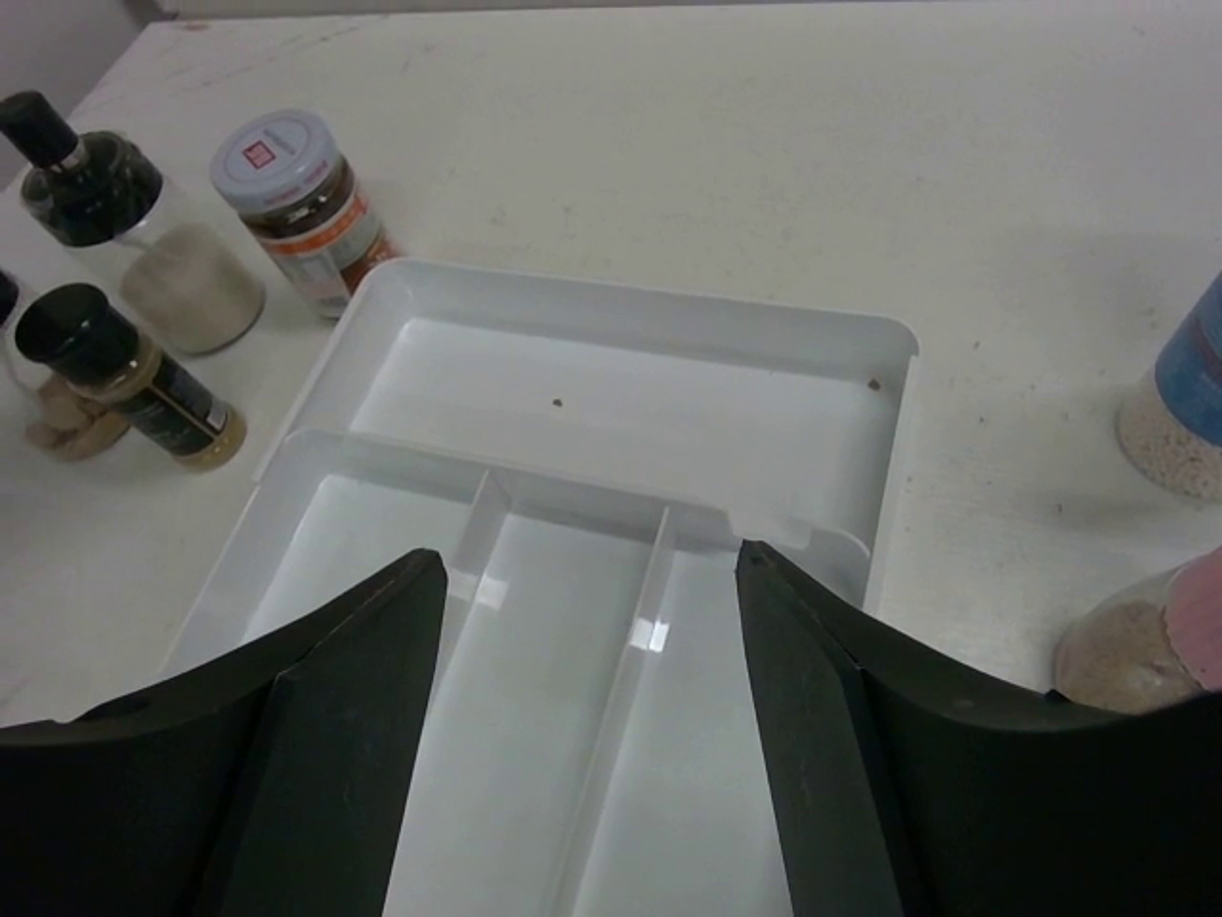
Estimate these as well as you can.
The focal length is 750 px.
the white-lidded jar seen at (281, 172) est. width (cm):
5.8
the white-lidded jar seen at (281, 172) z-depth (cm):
35.0
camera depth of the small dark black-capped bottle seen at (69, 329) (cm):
30.9
